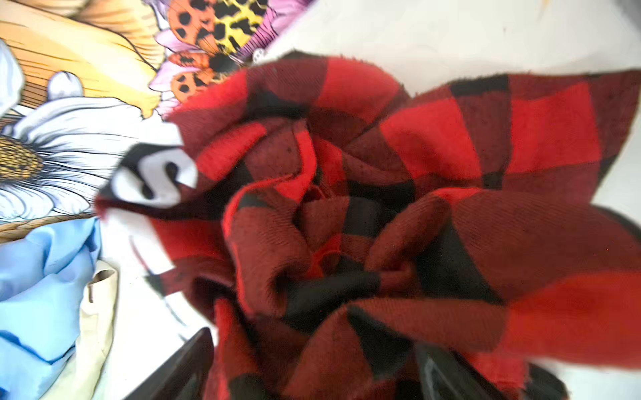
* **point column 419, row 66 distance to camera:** 16.3cm.
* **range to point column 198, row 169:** 11.6cm.
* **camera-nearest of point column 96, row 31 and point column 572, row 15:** Point column 572, row 15.
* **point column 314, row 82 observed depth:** 11.7cm.
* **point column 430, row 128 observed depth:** 11.6cm.
